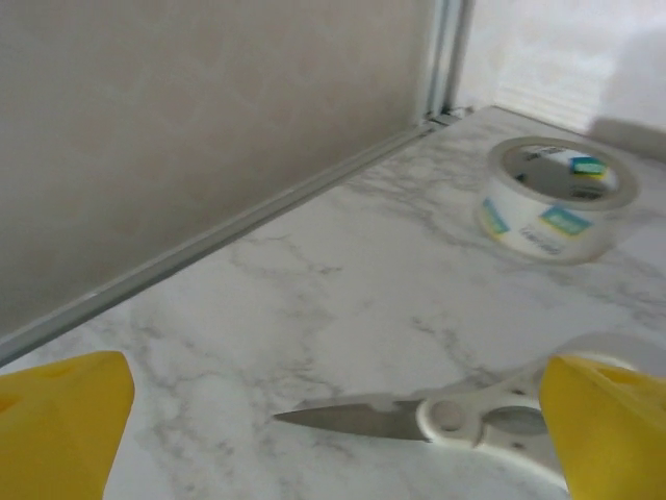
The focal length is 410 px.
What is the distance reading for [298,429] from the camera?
20.2 cm

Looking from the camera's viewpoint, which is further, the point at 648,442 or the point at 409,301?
the point at 409,301

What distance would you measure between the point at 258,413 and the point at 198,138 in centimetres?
22.4

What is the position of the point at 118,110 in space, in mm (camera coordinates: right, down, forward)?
(-146, -94, 276)

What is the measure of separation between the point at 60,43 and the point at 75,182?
87 mm

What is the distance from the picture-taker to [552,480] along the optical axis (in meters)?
0.179

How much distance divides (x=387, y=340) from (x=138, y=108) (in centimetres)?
23.2

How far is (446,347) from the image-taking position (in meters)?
0.237

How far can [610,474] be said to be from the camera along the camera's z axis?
74 mm

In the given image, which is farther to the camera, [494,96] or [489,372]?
[494,96]

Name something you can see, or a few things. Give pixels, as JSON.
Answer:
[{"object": "clear tape roll", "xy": [552, 198]}]

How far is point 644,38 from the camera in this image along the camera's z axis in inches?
14.50

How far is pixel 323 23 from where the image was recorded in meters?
0.367

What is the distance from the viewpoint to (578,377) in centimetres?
8.2

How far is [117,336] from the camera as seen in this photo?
24.4 cm

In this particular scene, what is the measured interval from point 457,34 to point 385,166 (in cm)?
22.2

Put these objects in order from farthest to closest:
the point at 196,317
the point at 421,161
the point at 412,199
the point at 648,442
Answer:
the point at 421,161
the point at 412,199
the point at 196,317
the point at 648,442

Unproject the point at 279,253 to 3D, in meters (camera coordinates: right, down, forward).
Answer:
(-0.038, 0.004, 0.299)
